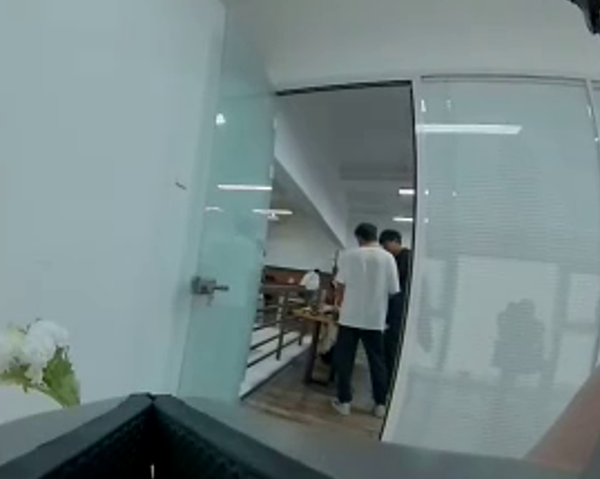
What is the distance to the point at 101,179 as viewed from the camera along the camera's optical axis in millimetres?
885

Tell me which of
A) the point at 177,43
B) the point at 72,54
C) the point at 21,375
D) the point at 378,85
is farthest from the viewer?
the point at 378,85

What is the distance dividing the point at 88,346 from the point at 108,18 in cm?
108.4

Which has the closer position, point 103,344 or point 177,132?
point 103,344

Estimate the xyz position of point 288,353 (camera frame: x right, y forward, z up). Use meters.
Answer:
(-0.086, 4.242, -1.411)

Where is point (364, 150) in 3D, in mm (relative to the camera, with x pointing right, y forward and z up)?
(573, 3016, 750)

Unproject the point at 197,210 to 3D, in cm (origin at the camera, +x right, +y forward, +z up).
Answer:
(-43.9, 143.7, 12.9)

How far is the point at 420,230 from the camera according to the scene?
1.99 m

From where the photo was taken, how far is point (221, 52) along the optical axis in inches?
56.09

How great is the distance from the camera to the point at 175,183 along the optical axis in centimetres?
127.6

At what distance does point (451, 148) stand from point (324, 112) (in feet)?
3.48

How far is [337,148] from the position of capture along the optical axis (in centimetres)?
306.6

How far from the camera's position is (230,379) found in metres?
1.80

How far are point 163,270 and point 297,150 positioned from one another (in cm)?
216.3

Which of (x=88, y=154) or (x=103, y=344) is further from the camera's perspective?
(x=103, y=344)

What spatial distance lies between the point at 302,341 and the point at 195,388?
10.916 ft

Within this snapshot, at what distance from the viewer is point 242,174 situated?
1.74 meters

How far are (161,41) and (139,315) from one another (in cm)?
107.7

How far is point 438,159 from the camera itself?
6.610 feet

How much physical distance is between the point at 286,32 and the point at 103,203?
6.534 ft

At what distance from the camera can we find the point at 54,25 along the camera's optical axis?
64.5cm

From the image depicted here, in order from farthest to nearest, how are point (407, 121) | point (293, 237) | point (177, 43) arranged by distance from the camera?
point (293, 237)
point (407, 121)
point (177, 43)

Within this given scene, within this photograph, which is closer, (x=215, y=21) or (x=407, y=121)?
(x=215, y=21)
